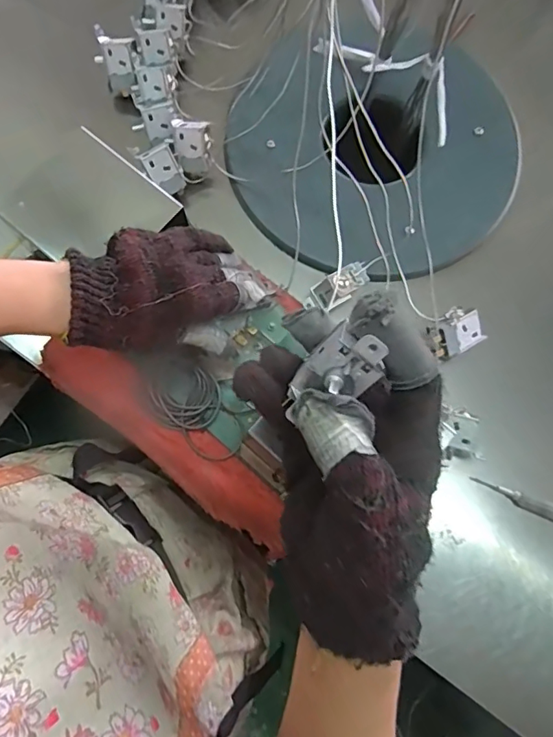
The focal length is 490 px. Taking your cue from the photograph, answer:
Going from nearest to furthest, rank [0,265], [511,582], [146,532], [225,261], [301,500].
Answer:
1. [301,500]
2. [0,265]
3. [146,532]
4. [225,261]
5. [511,582]

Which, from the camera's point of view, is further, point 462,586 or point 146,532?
point 462,586

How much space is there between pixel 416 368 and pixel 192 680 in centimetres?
24.1

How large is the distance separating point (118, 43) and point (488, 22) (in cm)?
46.6

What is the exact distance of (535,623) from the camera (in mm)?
462

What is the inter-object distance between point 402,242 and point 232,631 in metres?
0.403

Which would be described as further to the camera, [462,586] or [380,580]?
[462,586]

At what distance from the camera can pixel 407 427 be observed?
24.6 centimetres

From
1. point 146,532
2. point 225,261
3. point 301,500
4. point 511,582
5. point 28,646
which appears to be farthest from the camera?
point 511,582

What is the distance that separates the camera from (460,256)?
1.708 ft

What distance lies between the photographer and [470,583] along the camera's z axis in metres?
0.463

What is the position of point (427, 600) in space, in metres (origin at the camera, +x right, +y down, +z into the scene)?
(0.134, 0.207, 0.456)

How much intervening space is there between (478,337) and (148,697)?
1.278ft

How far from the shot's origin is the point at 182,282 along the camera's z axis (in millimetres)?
355

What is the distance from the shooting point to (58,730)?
203mm

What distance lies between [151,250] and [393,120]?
14.11 inches

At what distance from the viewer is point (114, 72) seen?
0.507m

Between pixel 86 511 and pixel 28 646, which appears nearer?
pixel 28 646

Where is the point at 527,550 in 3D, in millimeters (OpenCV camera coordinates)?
(231, 168, 476)

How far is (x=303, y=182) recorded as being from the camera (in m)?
0.508

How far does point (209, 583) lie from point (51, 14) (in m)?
0.656

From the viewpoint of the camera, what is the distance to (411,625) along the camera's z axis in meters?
0.241

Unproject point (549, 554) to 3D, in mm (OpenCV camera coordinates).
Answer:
(252, 172, 477)
